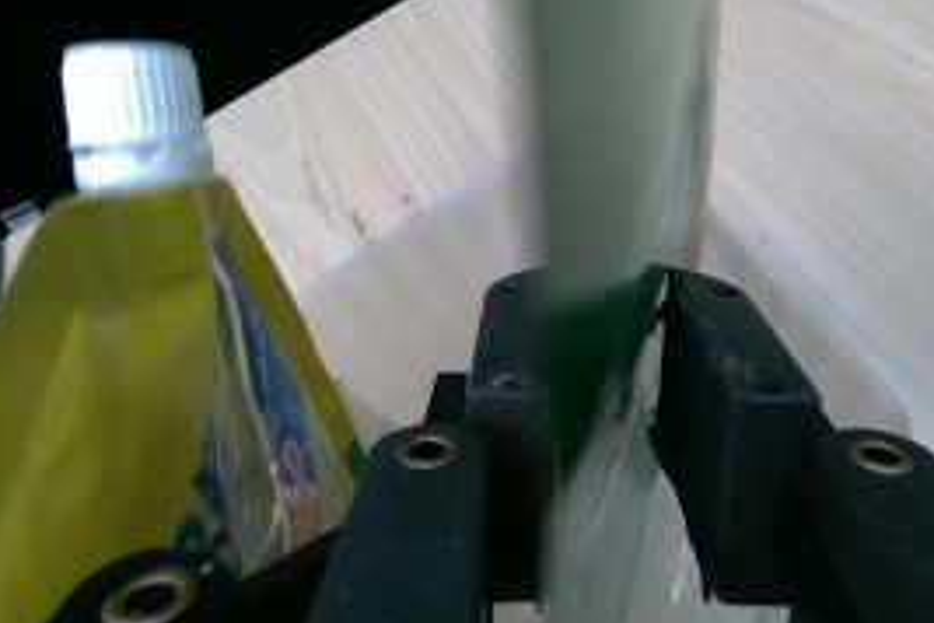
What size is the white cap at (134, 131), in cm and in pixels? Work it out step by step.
True size ~ 2.2 cm
Edges: (125, 38), (140, 185)
Apparent size = sqrt((140 - 125)**2 + (185 - 38)**2) = 148 px
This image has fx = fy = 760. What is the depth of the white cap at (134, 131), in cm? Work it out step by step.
Distance from the camera = focal length * true size / apparent size = 760 * 2.2 / 148 = 11.3 cm
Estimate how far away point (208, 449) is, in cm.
9.6
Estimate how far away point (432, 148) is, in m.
0.356
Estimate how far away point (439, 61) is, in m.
0.382
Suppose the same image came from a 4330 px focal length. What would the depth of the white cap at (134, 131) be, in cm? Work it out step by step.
Distance from the camera = focal length * true size / apparent size = 4330 * 2.2 / 148 = 64.4 cm
